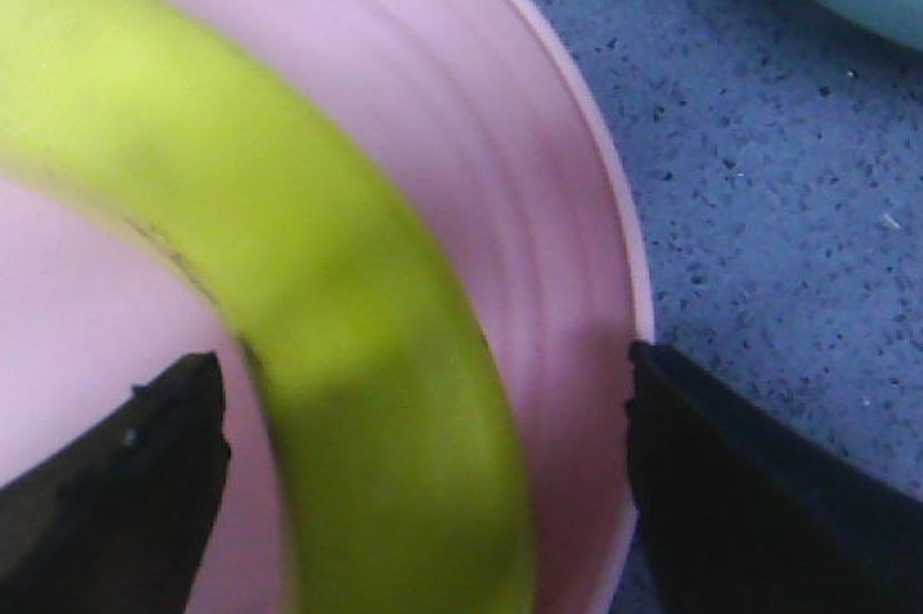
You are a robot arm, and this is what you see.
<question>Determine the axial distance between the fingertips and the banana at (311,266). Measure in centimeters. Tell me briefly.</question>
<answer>Close to 1 cm.</answer>
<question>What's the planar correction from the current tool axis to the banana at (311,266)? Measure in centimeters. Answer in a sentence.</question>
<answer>2 cm to the left and 2 cm up should do it.</answer>
